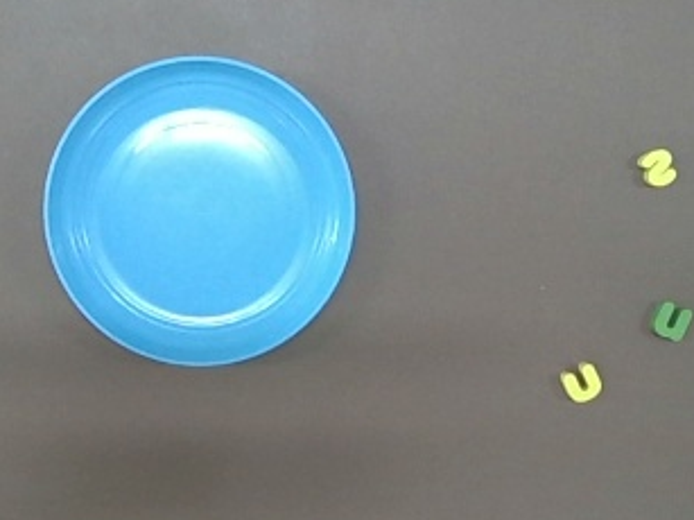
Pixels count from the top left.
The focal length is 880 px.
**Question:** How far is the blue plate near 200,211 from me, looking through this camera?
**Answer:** 57.0 cm

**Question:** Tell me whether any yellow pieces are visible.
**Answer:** Yes, there are.

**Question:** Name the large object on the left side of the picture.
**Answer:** A round blue plate

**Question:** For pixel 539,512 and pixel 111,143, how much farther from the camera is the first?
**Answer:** 8.4 cm

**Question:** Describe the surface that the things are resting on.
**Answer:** They are on a plain, dark greyish-brown surface.

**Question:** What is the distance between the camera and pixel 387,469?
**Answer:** 61.6 cm

